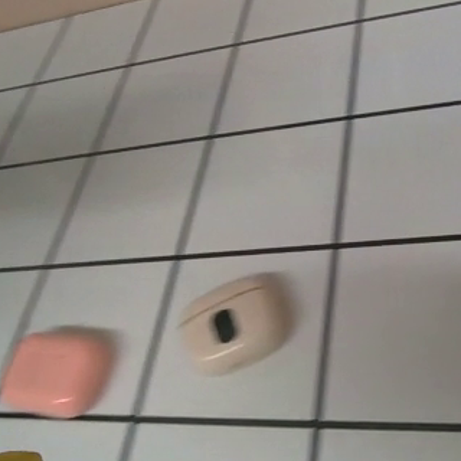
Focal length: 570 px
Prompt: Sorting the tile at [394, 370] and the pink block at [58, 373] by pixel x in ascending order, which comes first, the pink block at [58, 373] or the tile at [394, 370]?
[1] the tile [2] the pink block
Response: 2

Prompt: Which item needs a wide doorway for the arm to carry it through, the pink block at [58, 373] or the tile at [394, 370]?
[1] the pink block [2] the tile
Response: 2

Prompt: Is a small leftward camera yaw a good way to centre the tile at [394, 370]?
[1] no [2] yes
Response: 1

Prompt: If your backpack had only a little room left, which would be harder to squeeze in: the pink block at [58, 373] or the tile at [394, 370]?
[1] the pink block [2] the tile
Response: 2

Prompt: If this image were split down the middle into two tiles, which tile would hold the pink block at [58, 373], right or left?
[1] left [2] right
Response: 1

